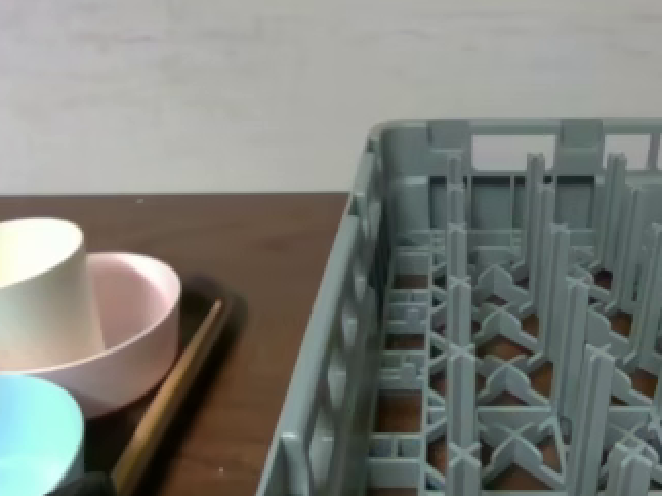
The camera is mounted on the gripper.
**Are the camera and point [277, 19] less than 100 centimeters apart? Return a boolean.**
True

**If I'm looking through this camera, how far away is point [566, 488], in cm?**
The camera is separated from point [566, 488] by 27.3 centimeters.

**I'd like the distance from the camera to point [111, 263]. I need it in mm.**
The depth of point [111, 263] is 430 millimeters.

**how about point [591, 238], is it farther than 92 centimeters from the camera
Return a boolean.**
False

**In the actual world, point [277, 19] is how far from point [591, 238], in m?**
The Euclidean distance from point [277, 19] to point [591, 238] measures 0.311 meters.

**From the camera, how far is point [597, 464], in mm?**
Measured from the camera, point [597, 464] is 259 millimeters away.

